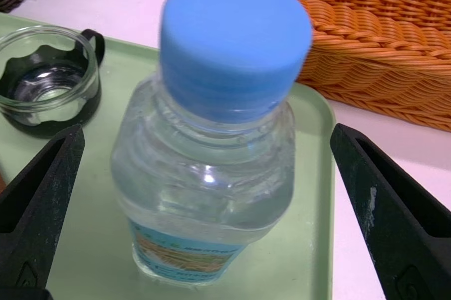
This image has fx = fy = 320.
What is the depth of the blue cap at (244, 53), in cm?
6.5
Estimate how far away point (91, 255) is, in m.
0.206
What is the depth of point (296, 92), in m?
0.278
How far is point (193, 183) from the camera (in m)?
0.091
